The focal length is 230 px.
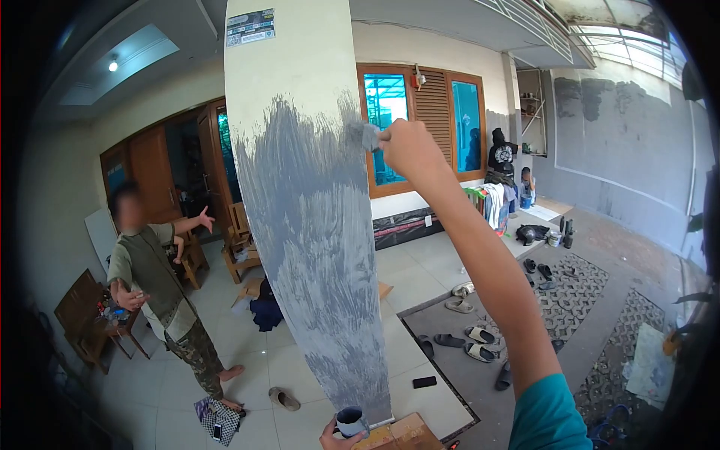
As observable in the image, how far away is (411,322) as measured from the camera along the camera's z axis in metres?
1.83

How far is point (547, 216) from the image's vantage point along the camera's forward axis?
3.17 m

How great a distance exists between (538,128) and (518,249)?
10.479ft

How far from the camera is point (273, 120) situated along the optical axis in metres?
0.37

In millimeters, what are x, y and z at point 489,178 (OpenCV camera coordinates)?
(1492, -556, 2562)

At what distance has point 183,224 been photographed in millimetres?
1121

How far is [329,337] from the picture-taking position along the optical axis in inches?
22.79

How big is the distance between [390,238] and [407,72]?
6.651 feet

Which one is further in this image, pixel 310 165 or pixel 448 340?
pixel 448 340

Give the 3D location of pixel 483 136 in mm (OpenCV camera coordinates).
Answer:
(1652, -1251, 2898)

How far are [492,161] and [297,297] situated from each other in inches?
124.43

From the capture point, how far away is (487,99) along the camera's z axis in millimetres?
2650

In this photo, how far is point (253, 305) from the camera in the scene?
191.8 cm

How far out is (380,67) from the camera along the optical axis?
7.102 ft

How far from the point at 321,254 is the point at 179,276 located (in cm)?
256.1

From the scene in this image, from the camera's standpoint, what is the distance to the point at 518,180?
3.36m

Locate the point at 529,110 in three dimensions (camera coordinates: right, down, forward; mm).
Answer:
(3229, -2280, 3431)

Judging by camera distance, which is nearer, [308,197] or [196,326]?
[308,197]

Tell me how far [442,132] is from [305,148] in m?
2.70

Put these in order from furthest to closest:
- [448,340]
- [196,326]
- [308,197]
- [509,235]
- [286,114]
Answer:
[509,235]
[448,340]
[196,326]
[308,197]
[286,114]

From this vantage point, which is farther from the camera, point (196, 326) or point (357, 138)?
point (196, 326)

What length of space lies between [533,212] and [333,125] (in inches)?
162.88

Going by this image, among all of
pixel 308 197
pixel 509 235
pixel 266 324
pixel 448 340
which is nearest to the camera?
pixel 308 197
